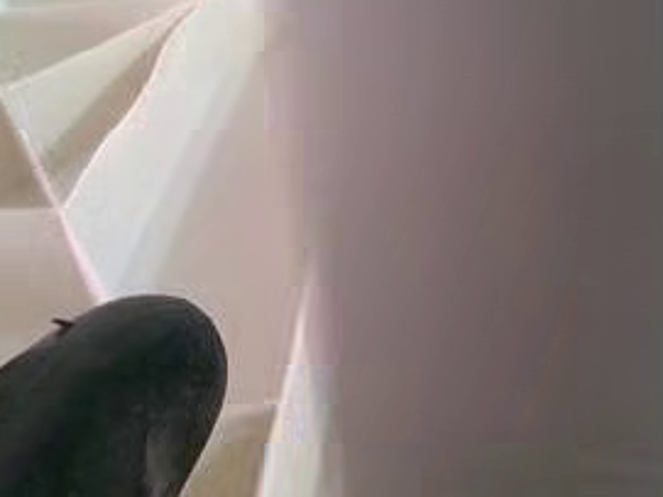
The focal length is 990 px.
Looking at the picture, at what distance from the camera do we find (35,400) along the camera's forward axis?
0.253 feet

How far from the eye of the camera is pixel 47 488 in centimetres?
7.0

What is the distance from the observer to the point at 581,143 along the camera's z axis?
0.149ft

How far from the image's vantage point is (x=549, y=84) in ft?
0.14
